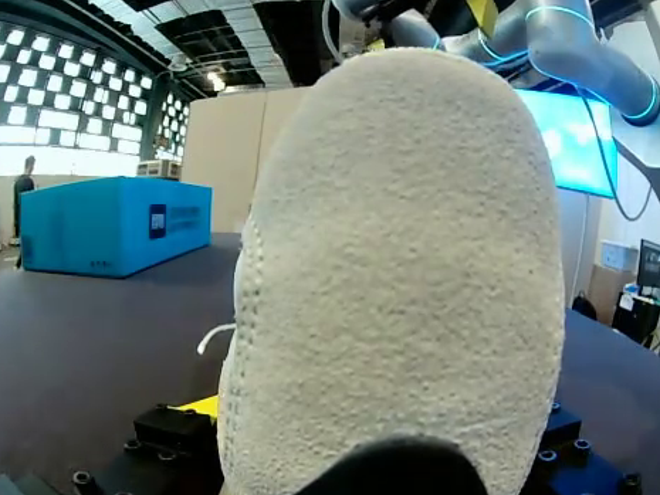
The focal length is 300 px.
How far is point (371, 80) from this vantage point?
0.05 m

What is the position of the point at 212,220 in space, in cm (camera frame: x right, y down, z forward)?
(-105.2, -25.6, 253.5)

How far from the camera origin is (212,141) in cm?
246.4

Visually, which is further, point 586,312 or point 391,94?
point 586,312

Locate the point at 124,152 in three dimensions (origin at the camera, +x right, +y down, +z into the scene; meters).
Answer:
(-4.482, -2.165, 5.165)

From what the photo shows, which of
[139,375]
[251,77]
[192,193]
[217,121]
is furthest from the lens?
[251,77]

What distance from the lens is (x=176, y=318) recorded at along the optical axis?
24.0 cm

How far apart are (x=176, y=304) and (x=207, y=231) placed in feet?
1.44

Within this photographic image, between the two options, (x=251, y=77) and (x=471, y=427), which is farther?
(x=251, y=77)

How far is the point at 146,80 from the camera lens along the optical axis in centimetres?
519.0

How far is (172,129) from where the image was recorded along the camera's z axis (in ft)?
19.31

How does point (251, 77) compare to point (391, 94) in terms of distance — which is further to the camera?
point (251, 77)

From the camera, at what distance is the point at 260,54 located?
471.1 cm

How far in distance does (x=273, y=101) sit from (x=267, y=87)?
4.42 meters

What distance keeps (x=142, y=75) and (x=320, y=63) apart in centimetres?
413.3

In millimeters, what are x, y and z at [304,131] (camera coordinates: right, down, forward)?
(-5, -23, 55)

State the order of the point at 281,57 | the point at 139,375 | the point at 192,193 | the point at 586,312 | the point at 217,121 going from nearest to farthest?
the point at 139,375
the point at 192,193
the point at 586,312
the point at 217,121
the point at 281,57

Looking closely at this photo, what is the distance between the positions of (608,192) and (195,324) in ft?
6.73

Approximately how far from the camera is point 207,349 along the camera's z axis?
0.19m

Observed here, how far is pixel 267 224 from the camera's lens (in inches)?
2.14

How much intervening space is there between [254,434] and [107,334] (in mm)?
224

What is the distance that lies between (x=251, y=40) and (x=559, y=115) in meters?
4.99

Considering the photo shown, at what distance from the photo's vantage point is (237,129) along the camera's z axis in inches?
94.98
